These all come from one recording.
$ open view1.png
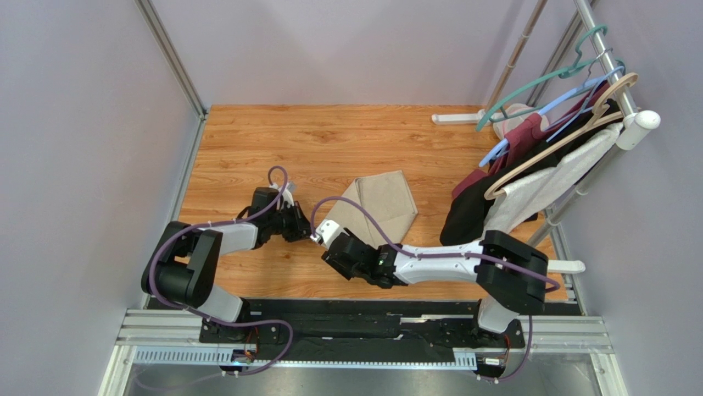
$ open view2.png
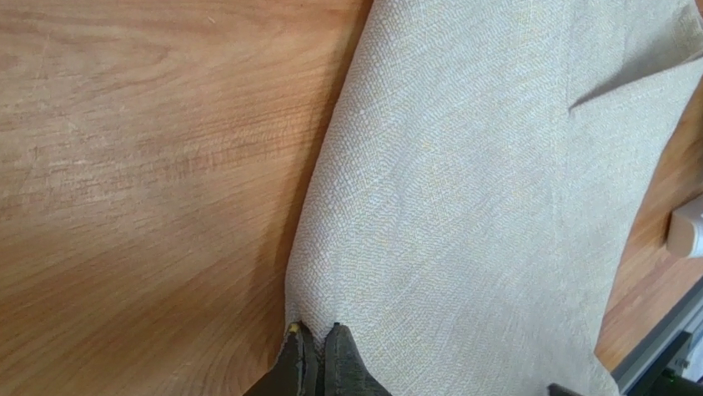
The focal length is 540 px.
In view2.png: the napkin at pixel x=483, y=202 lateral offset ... right by 5.9cm
